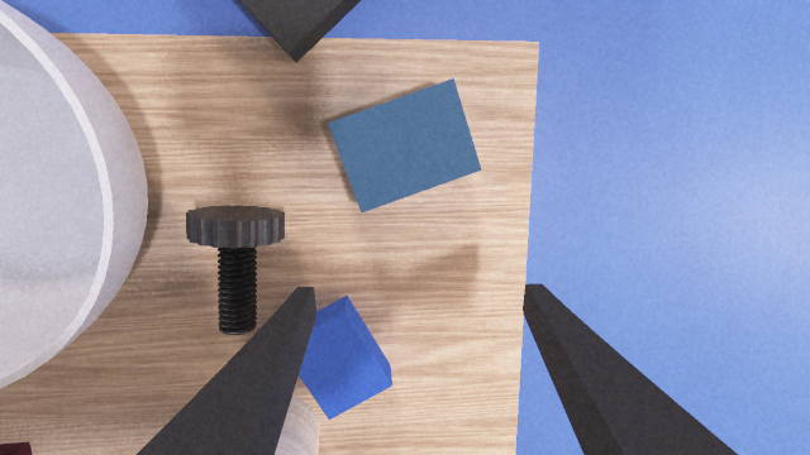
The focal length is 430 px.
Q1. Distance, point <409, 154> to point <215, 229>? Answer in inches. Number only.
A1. 3.1

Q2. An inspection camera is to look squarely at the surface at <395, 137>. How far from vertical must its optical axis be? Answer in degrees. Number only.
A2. 0

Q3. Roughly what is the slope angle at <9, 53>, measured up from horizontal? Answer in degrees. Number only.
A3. 51

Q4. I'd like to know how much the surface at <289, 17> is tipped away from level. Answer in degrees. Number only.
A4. 0

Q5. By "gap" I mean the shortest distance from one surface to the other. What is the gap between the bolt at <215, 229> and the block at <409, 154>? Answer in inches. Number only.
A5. 1.2

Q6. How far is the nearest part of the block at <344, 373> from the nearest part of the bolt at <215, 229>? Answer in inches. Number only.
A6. 0.5

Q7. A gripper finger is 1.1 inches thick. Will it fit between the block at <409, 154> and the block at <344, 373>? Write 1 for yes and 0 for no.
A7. 1

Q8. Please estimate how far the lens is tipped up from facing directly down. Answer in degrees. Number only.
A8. 12

